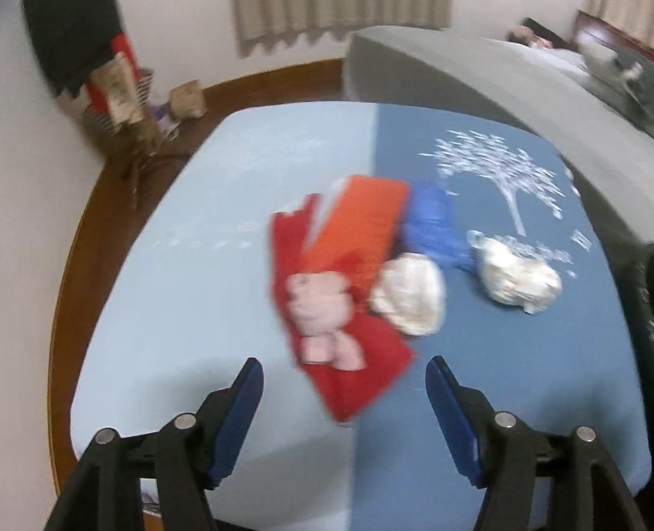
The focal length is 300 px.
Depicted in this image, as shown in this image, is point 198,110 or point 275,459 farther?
point 198,110

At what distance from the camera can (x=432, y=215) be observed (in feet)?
0.740

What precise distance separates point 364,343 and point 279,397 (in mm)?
75

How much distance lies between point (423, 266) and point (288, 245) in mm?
124

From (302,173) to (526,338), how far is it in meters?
0.302

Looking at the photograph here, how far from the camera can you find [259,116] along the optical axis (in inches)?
18.42

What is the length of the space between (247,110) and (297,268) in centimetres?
40.3

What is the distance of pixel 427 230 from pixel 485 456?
185mm

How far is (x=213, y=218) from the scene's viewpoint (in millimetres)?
320

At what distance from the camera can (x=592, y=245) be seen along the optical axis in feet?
0.852

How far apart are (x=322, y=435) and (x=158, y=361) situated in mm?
154

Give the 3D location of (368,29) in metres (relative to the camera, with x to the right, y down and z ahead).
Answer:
(0.202, -1.297, 1.241)

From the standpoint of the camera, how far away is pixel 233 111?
1739 mm

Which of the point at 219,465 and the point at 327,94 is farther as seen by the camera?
the point at 327,94

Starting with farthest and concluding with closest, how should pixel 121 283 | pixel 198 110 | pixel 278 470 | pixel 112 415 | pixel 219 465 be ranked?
pixel 198 110, pixel 121 283, pixel 112 415, pixel 278 470, pixel 219 465

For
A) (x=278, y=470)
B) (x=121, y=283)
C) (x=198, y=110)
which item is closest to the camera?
(x=278, y=470)

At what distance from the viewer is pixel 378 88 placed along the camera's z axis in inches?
51.08

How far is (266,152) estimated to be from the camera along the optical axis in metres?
0.390

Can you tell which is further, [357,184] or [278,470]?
[357,184]

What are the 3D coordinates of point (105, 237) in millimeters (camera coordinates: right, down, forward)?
(-1006, -141, 1080)

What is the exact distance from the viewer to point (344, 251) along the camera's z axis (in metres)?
0.251

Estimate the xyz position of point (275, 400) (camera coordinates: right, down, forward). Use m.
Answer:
(-0.038, 0.098, 0.200)

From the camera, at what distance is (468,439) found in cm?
6.4
